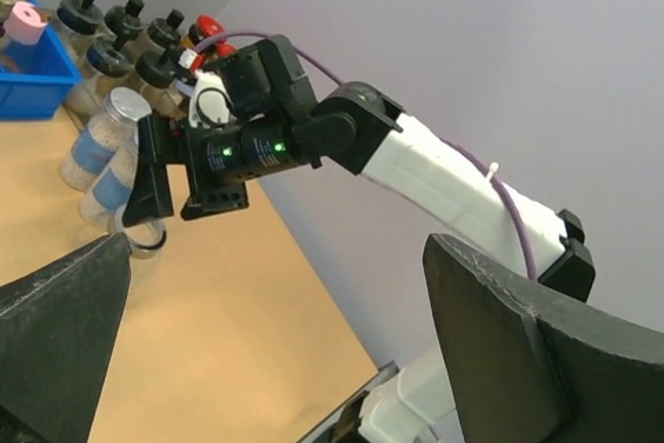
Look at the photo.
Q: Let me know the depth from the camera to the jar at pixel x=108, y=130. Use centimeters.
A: 65.2 centimeters
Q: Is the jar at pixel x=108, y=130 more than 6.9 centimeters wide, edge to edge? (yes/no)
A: no
